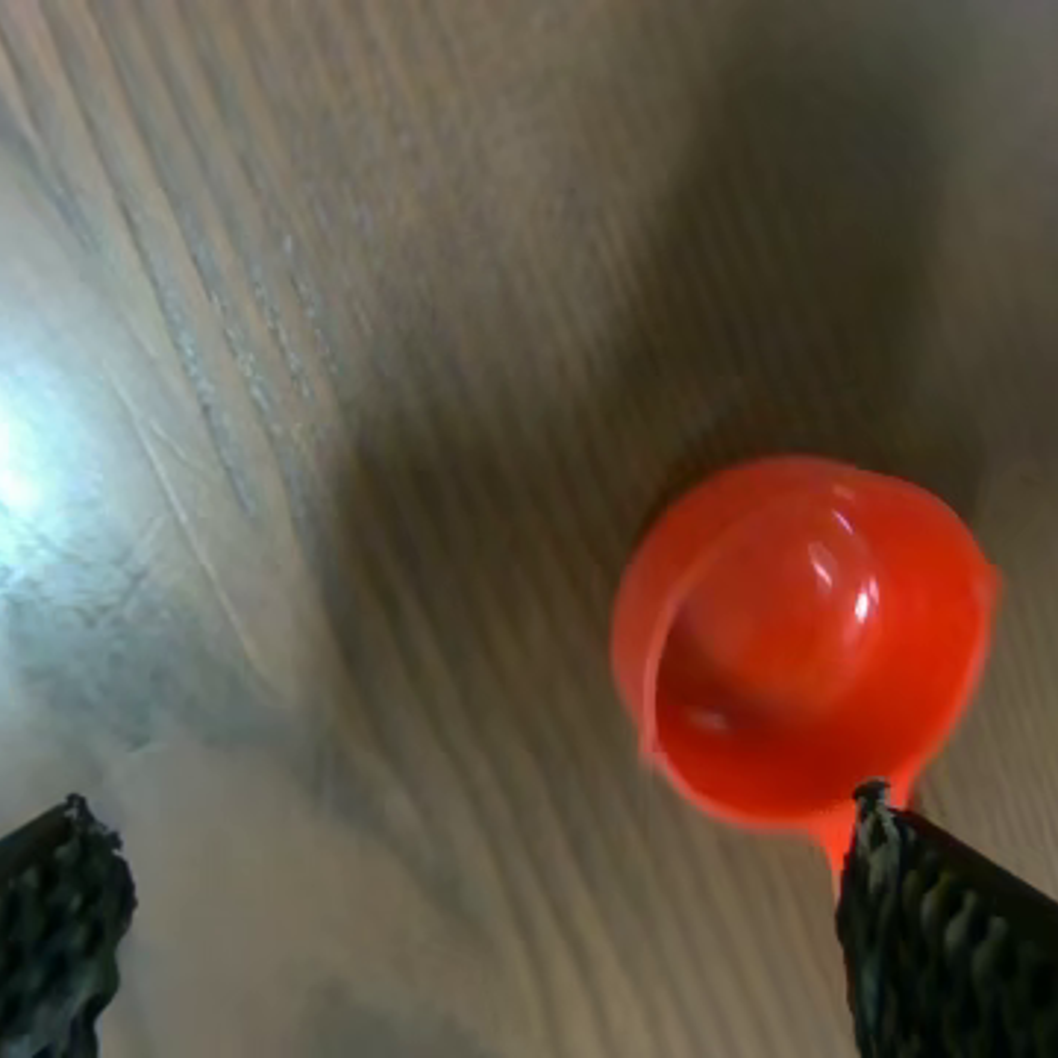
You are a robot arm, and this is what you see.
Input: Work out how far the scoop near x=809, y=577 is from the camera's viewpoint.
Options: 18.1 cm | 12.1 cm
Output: 18.1 cm
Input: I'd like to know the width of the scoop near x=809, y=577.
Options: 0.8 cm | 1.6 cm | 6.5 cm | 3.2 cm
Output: 6.5 cm
